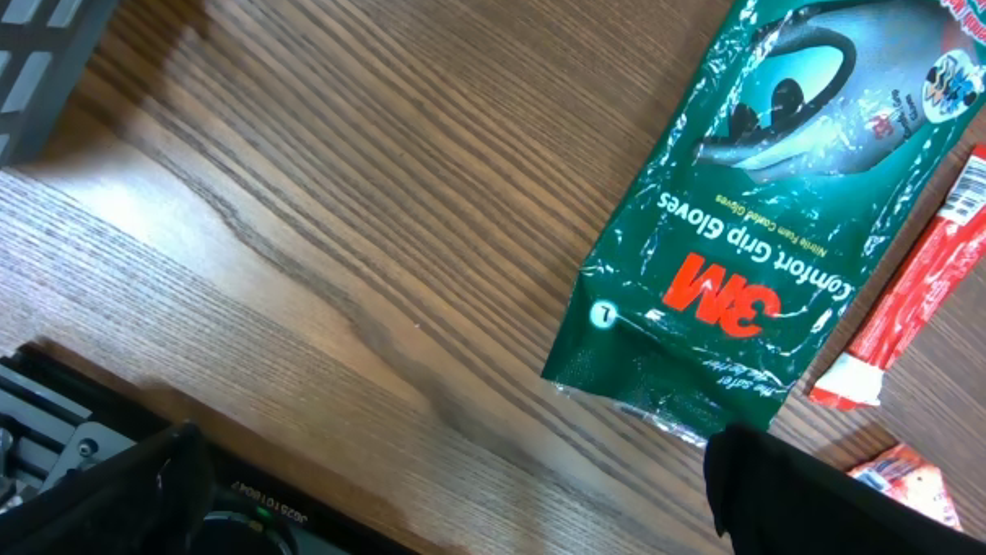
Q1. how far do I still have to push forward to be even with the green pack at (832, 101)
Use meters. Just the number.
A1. 0.174

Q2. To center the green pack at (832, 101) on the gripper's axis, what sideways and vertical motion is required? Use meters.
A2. 0.166 right / 0.034 up

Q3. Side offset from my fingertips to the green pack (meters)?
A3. 0.166 right

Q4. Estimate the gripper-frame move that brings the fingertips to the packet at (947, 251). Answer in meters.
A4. 0.249 right / 0.040 down / 0.175 forward

